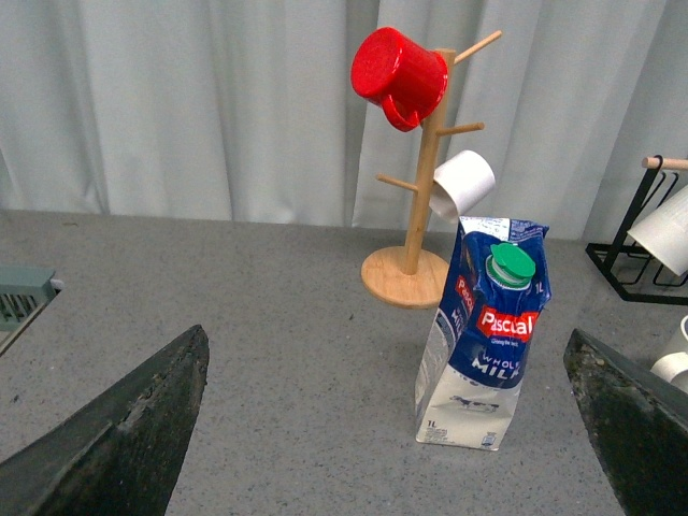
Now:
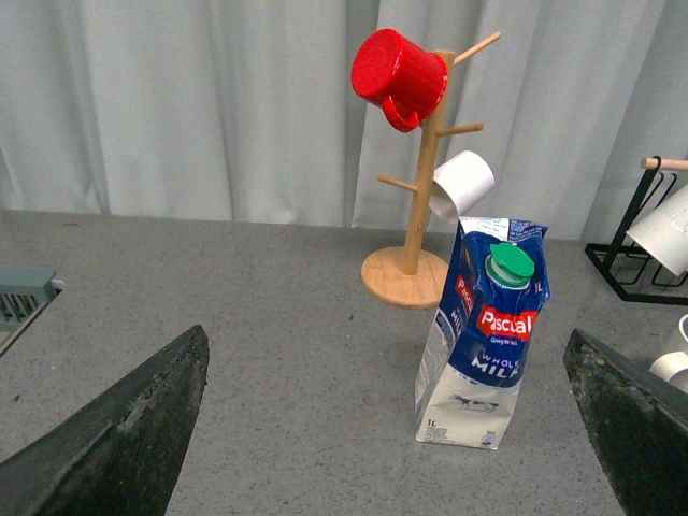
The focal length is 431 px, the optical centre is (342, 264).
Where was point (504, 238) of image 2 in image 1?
[505, 238]
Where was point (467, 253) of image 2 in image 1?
[467, 253]
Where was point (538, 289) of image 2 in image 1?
[538, 290]
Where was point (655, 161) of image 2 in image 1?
[656, 161]
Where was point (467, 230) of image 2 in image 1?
[467, 230]
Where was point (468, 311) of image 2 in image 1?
[468, 311]
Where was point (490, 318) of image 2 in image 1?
[491, 319]
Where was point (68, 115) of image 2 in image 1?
[67, 114]
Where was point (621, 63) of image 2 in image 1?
[623, 62]
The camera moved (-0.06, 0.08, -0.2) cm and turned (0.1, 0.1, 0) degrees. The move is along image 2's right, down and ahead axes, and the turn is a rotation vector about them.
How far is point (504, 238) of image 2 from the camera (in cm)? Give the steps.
Same point in image 1: (505, 238)
Lens distortion: small
With the camera's turn undone = (505, 238) rotated by (-0.1, -0.1, 0) degrees = (504, 239)
Shift in y = 239 - 238 = 1 px, too small to triangulate
Depth by eye ≈ 31.2 cm
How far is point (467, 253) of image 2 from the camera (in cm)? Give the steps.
Same point in image 1: (467, 253)
Lens distortion: small
With the camera's turn undone = (467, 253) rotated by (-0.1, -0.1, 0) degrees = (466, 254)
Shift in x = 466 - 467 = -1 px, too small to triangulate
Depth by eye ≈ 31.1 cm
